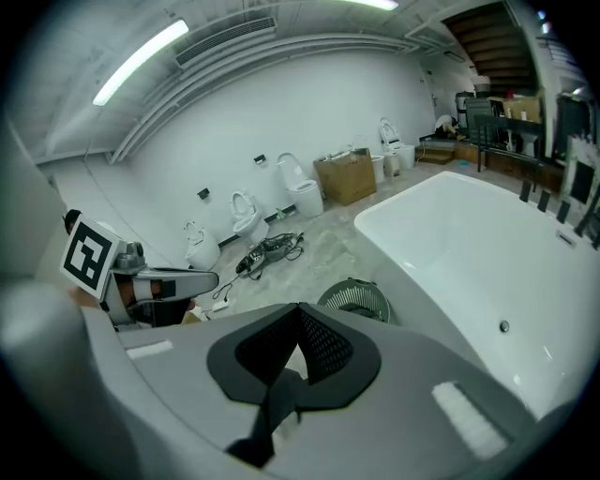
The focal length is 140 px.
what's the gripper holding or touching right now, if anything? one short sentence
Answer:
The gripper doesn't appear to be holding or touching anything.
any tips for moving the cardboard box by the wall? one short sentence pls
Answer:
Support it from underneath or on both sides and don't squeeze hard, since cardboard can crush and the contents may be heavy.
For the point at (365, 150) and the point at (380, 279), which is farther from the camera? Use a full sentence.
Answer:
Of the point at (365, 150) and the point at (380, 279), the one farther from the camera is the point at (365, 150).
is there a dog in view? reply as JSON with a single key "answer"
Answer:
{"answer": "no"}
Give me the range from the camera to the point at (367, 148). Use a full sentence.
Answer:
The distance between the lens and the point at (367, 148) is 1.56m.
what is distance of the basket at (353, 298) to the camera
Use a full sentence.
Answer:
From the lens, the basket at (353, 298) is about 0.70m away.
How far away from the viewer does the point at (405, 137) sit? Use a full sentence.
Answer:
The z-distance from the camera to the point at (405, 137) is 2.23m.
